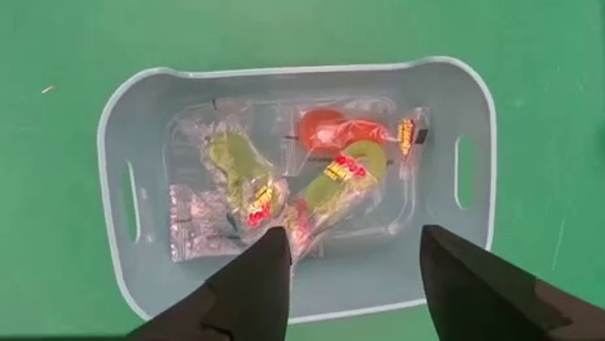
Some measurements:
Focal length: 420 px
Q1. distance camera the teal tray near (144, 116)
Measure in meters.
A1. 0.176m

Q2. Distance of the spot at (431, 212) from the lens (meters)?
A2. 0.211m

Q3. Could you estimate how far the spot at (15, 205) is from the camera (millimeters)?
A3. 205mm

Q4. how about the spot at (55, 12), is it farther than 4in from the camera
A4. Yes

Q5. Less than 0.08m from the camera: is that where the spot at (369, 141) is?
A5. No

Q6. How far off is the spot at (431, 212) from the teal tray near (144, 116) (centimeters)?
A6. 14.2cm

